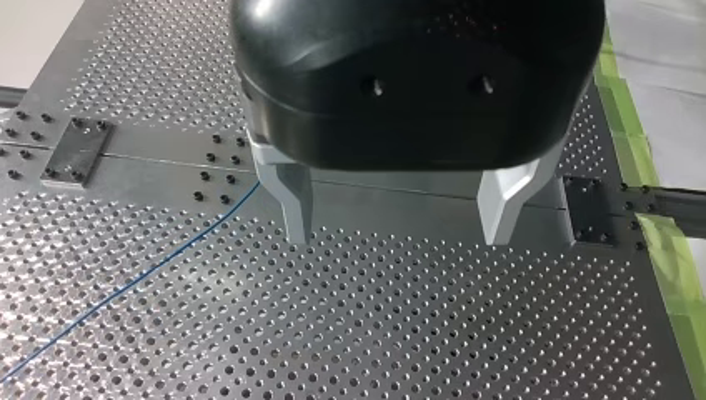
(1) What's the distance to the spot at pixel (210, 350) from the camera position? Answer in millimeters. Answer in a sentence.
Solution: I'd estimate 493 millimeters.
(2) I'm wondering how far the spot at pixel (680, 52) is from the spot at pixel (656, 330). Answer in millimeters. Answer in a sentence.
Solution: They're about 544 millimeters apart.
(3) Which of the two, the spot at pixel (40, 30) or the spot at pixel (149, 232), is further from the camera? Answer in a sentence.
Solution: That would be the spot at pixel (40, 30).
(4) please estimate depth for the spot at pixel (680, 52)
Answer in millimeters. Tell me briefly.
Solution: 851 millimeters.
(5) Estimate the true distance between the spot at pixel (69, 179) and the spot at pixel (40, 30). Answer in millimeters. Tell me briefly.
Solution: 324 millimeters or so.
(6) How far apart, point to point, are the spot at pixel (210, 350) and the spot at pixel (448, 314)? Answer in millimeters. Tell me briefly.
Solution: Around 246 millimeters.
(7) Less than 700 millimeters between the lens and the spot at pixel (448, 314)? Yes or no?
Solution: Yes
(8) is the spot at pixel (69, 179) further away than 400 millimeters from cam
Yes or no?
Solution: Yes
